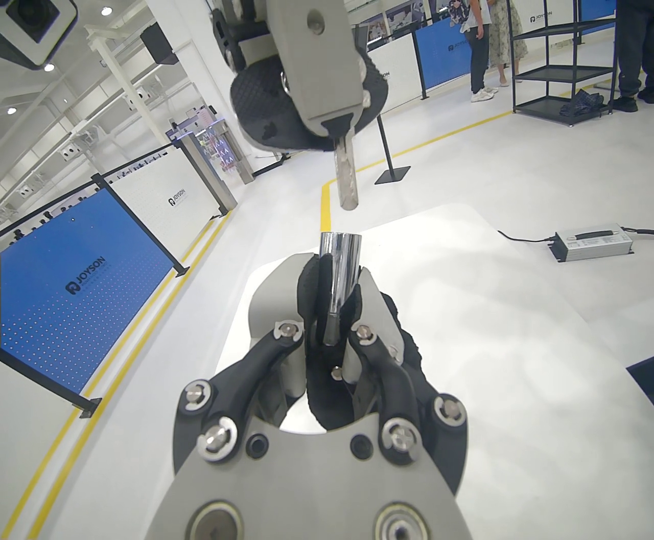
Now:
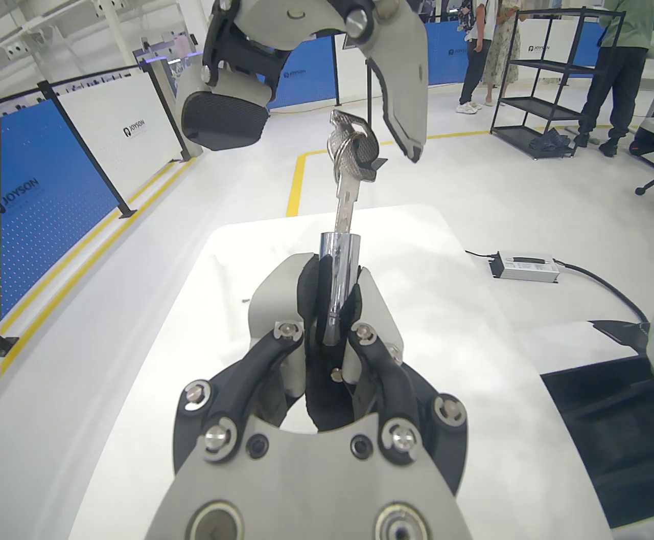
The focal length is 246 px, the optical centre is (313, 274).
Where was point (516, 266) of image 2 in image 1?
[581, 244]
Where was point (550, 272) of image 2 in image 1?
[621, 243]
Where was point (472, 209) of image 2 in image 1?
[515, 193]
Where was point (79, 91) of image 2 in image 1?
[128, 176]
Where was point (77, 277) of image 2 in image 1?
[147, 335]
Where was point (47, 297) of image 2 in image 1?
[123, 357]
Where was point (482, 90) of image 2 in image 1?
[493, 74]
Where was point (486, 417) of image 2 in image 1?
[567, 426]
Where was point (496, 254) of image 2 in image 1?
[555, 236]
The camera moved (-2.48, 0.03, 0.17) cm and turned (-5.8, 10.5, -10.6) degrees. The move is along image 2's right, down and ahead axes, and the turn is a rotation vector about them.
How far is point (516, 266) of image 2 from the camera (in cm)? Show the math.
In image 1: (581, 244)
Lens distortion: too large to triangulate
Depth by eye ≈ 114.9 cm
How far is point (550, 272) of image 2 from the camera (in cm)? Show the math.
In image 1: (621, 243)
Lens distortion: too large to triangulate
Depth by eye ≈ 109.4 cm
